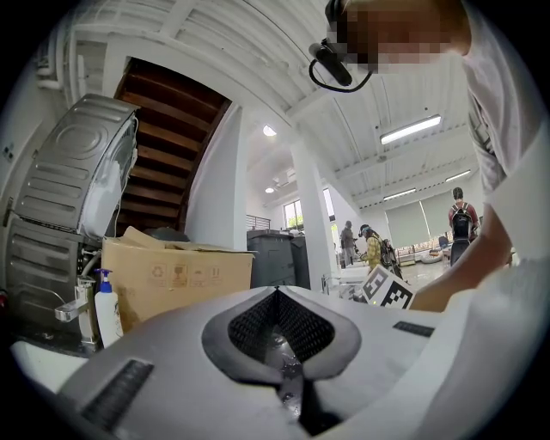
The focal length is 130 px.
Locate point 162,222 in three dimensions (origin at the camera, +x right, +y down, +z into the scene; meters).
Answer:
(-1.938, 0.048, 1.823)

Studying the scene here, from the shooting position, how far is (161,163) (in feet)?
4.188

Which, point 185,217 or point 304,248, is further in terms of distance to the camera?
point 185,217

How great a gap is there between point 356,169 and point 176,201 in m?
3.544

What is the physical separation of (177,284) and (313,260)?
1.218 m

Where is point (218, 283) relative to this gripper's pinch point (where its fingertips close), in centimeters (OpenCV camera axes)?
(-20.7, 17.2, 29.9)

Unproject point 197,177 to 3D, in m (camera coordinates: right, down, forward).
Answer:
(-1.414, -0.761, 2.081)

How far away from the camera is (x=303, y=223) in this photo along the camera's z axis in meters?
1.448

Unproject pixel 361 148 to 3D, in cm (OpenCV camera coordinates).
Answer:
(170.8, -141.8, 211.1)

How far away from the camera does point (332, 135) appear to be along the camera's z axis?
6.213 ft

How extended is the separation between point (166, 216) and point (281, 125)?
2193 millimetres

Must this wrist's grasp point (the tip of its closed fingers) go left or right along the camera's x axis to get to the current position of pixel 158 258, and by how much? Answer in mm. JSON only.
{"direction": "left", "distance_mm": 347}

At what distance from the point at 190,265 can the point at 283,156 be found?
3.387 m

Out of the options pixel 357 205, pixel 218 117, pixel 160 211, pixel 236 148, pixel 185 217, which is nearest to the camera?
pixel 236 148

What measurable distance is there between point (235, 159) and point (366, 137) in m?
2.384

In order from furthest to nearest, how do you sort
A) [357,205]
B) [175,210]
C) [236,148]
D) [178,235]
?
[357,205]
[175,210]
[178,235]
[236,148]

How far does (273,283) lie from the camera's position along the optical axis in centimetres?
102.0

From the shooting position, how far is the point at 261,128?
93.44 inches

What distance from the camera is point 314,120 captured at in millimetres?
1646

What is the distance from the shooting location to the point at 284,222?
15.696 feet

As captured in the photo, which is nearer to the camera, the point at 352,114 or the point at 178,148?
the point at 178,148

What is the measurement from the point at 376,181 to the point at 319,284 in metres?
3.742

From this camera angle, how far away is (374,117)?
4.683ft

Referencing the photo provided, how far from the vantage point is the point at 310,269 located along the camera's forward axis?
4.231ft

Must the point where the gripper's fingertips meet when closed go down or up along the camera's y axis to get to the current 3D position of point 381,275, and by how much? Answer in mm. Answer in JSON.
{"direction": "down", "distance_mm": 47}

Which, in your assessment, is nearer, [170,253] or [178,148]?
[170,253]

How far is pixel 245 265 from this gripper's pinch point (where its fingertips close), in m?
0.433
